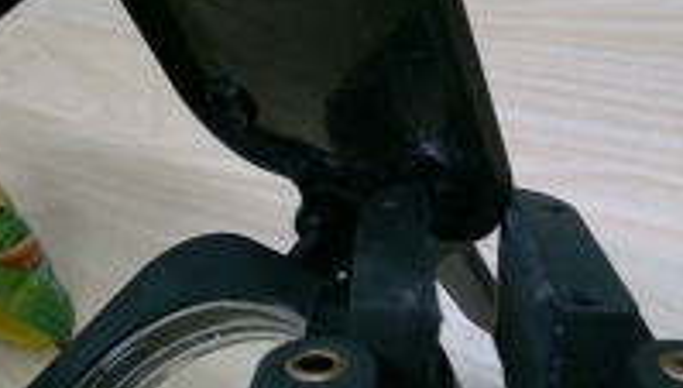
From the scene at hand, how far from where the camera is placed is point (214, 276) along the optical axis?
123 mm

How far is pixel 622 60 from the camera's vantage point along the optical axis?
258 mm

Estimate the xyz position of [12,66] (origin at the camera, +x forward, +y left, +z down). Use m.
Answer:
(0.451, 0.191, -0.074)

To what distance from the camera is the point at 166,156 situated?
0.324 m

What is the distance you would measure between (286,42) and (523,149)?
168mm

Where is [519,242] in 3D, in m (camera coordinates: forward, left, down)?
(0.090, -0.022, 0.006)

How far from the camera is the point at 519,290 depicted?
8.9 centimetres

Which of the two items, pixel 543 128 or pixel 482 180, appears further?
pixel 543 128

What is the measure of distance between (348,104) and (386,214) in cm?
1.5

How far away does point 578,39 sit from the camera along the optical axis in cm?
27.4

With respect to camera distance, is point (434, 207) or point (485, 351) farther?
point (485, 351)

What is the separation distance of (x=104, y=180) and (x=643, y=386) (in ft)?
0.968

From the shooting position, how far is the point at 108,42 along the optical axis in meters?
0.422

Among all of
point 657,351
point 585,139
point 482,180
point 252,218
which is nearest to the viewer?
point 657,351

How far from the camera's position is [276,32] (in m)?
0.092

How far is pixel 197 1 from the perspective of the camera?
96 millimetres

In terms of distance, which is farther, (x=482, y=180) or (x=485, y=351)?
(x=485, y=351)

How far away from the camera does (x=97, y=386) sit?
0.130 meters

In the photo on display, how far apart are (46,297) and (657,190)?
205 millimetres

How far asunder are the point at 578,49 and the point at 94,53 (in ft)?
0.883

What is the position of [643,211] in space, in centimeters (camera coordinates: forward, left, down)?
(21.1, -8.8, 0.5)

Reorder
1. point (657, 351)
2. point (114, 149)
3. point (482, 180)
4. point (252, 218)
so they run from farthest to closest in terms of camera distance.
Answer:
point (114, 149) → point (252, 218) → point (482, 180) → point (657, 351)

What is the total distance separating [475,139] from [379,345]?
0.092ft
